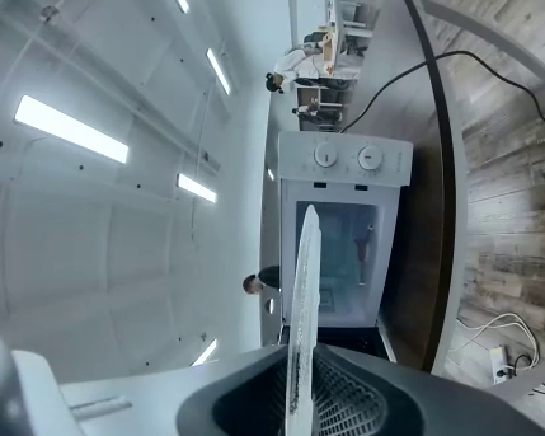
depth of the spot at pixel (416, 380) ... 0.04m
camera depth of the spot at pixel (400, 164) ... 0.30m
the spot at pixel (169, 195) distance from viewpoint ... 3.88m
